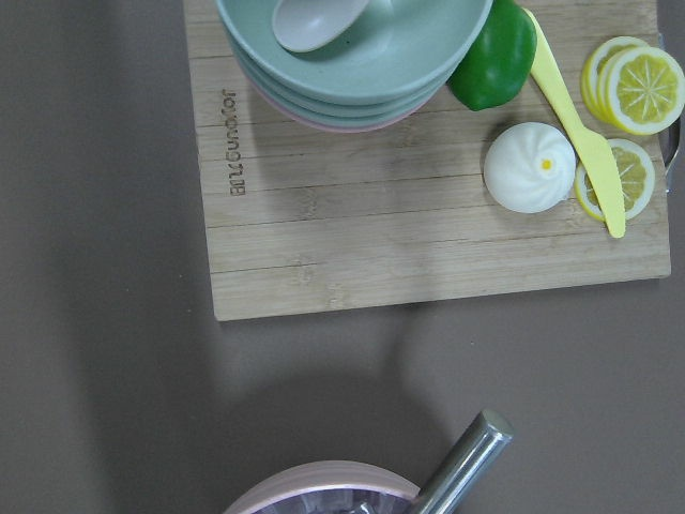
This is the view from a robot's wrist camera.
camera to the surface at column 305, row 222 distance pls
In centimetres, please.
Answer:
33.8 cm
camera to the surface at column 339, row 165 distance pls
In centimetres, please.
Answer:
33.7 cm
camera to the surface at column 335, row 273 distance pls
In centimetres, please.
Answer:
34.2 cm
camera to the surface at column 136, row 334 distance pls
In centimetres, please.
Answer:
35.0 cm
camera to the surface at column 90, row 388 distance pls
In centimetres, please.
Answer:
35.0 cm
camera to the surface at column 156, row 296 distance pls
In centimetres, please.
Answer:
35.0 cm
